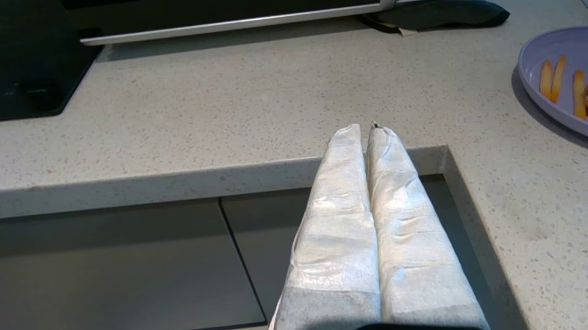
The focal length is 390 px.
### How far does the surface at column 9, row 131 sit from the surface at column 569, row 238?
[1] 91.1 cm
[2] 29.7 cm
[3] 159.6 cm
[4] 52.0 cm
4

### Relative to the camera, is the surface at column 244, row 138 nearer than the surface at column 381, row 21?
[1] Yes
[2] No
1

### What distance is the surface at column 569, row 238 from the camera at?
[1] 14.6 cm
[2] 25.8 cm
2

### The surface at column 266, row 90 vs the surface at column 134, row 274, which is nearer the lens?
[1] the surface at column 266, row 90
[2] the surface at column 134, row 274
1

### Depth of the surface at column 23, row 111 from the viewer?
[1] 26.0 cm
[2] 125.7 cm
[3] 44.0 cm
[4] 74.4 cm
3

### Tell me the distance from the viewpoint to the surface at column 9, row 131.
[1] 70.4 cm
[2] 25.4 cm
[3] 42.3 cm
3

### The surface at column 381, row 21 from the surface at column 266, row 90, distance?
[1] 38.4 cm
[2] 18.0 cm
2

